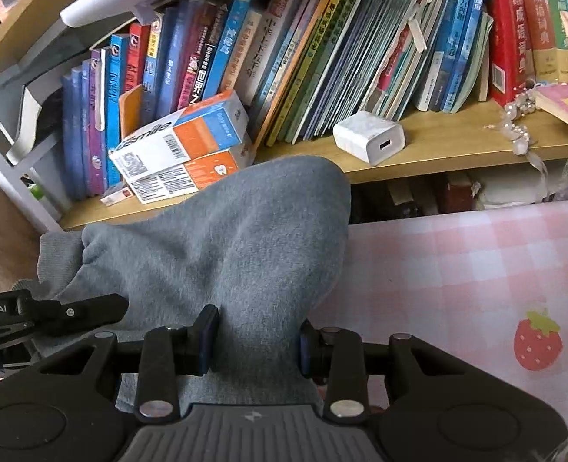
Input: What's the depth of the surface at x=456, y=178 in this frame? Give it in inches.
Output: I'd estimate 13.5 in.
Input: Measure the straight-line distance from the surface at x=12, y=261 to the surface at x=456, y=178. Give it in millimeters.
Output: Approximately 589 mm.
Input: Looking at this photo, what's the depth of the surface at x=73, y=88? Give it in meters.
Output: I'd say 0.323 m.
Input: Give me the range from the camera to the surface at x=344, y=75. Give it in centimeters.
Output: About 27.1 cm from the camera.
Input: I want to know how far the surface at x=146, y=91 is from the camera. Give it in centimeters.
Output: It's about 31.8 cm away.
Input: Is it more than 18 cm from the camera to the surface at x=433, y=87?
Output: Yes.
